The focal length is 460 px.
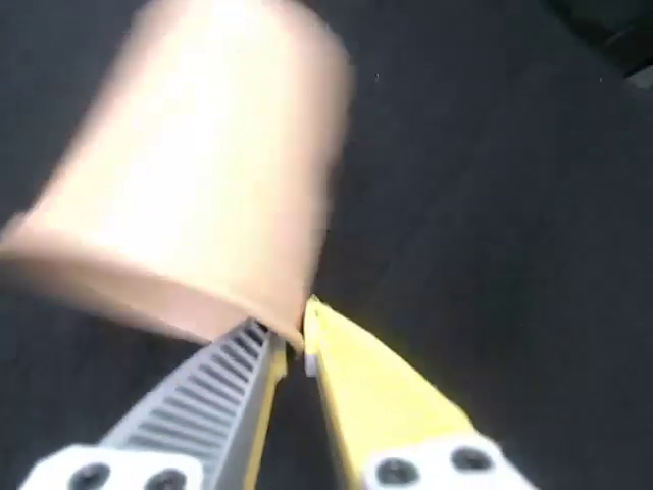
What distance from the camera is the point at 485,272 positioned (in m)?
0.191

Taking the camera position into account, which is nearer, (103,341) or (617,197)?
(103,341)

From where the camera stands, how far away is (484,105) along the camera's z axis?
0.203m

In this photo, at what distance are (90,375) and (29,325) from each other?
2.5 centimetres

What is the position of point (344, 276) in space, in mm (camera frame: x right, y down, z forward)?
(11, 14, 177)

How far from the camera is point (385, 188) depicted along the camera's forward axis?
0.613 feet

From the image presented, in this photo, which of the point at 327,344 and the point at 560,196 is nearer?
the point at 327,344

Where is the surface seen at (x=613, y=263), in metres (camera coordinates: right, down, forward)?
(0.133, 0.011, 0.208)

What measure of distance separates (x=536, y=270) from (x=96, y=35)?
195 mm

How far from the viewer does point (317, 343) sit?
116 mm

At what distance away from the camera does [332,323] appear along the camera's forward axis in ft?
0.404

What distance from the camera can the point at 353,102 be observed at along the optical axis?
0.619 feet

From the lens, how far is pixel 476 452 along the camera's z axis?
7.6cm

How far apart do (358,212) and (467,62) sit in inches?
3.39

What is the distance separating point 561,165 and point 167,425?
0.645ft

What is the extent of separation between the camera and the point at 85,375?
0.497 ft

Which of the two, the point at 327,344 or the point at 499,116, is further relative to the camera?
the point at 499,116
